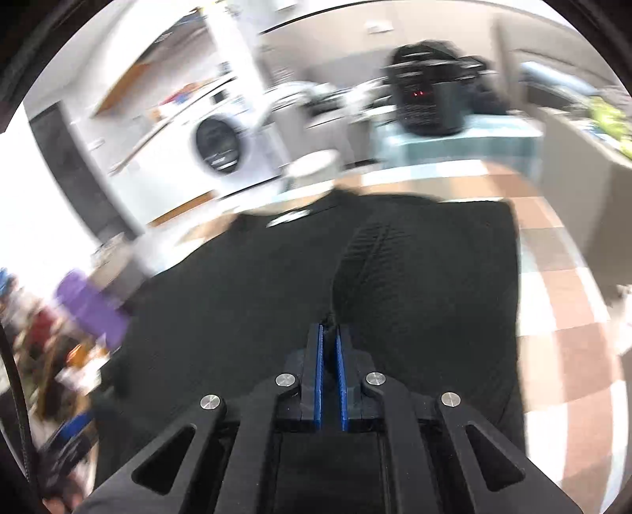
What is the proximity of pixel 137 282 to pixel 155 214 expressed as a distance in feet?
5.26

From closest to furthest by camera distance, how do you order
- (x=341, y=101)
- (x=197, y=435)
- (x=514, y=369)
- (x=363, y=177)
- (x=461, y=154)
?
(x=197, y=435) < (x=514, y=369) < (x=363, y=177) < (x=461, y=154) < (x=341, y=101)

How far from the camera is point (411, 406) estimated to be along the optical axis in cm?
6.4

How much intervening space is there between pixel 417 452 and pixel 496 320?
169 mm

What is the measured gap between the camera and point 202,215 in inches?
79.59

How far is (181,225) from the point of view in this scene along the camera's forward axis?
2092 millimetres

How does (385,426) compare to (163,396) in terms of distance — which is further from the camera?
(163,396)

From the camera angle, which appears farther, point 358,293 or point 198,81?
point 198,81

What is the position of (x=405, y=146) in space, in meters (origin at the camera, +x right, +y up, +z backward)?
(0.260, 0.414, -0.697)

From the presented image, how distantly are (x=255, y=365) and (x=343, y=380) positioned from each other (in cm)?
15.7

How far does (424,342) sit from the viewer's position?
6.91 inches

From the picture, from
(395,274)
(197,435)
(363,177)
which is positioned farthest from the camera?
(363,177)

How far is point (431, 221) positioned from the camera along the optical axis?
0.808 feet

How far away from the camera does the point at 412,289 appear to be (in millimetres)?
202

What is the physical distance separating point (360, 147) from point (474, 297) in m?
1.44

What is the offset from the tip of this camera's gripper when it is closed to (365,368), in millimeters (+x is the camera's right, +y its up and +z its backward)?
(14, 0, 42)

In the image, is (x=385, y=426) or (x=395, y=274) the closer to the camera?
(x=385, y=426)

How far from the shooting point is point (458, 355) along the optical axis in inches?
6.29

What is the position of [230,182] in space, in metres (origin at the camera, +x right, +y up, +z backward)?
(-0.869, 0.802, -1.956)

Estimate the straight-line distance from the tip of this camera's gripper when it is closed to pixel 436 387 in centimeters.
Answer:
9.4

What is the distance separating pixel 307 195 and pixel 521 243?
350 millimetres

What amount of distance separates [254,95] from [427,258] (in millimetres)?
1808

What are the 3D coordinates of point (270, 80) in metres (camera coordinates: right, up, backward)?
(-0.432, 1.470, -1.393)

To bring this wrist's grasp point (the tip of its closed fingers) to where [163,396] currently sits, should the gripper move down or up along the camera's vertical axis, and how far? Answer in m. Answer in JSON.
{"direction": "down", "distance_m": 0.114}

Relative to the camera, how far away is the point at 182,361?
0.797 ft

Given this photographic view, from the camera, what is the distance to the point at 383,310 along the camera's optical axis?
197 millimetres

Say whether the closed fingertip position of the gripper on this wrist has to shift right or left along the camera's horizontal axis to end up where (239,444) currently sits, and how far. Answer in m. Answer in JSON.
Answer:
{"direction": "left", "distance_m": 0.024}
